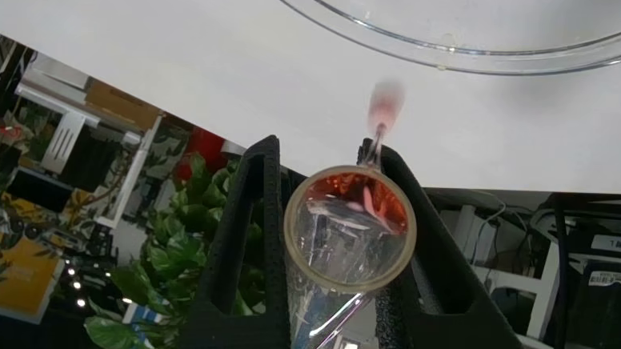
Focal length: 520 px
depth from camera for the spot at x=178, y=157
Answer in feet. roughly 13.0 feet
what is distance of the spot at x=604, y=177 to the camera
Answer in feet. roughly 0.9 feet
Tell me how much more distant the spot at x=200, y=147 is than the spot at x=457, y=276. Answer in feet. roughly 8.2 feet
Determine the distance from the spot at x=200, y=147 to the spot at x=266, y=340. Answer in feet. roughly 8.4 feet
